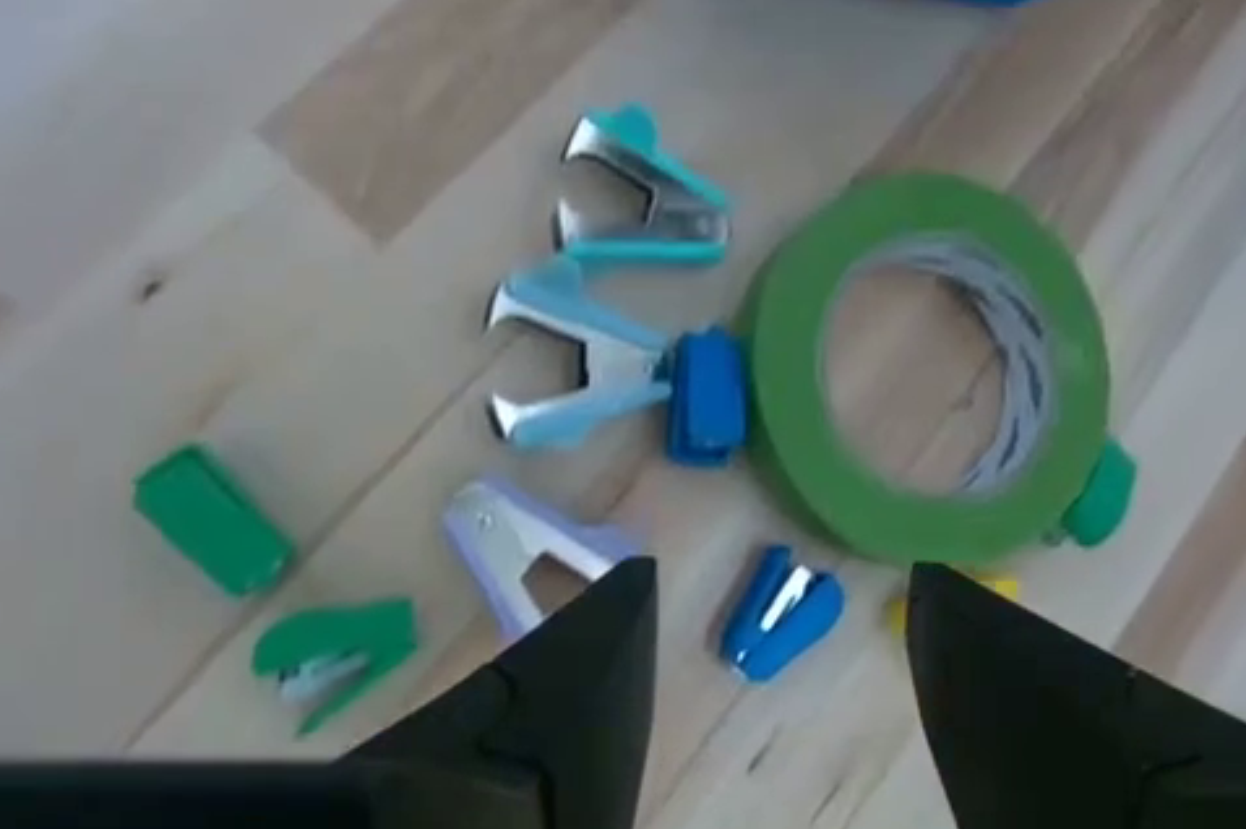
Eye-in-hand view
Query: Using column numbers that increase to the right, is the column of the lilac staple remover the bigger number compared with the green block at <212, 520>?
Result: yes
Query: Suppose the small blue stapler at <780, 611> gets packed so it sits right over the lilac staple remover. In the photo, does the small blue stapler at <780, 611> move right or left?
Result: left
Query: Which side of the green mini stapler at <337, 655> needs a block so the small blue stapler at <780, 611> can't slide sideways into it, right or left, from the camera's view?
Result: right
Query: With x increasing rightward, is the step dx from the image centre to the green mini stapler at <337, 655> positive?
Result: no
